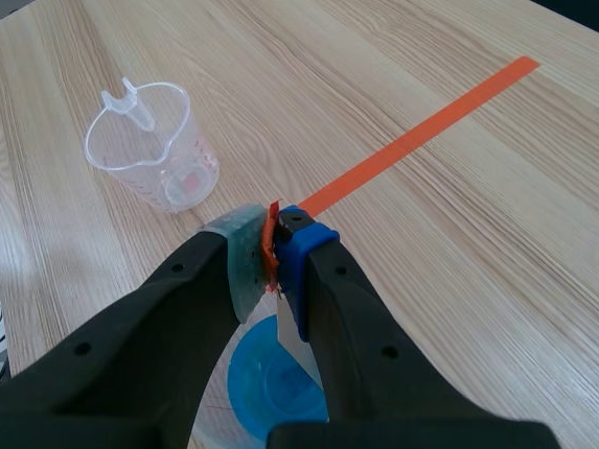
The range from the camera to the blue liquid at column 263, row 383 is 10.7 in.
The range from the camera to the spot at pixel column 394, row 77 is 15.8 in.
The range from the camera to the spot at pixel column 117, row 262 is 14.9 in.
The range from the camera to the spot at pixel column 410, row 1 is 17.7 in.
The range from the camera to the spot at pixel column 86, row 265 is 15.2 in.
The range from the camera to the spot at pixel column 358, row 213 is 13.3 in.
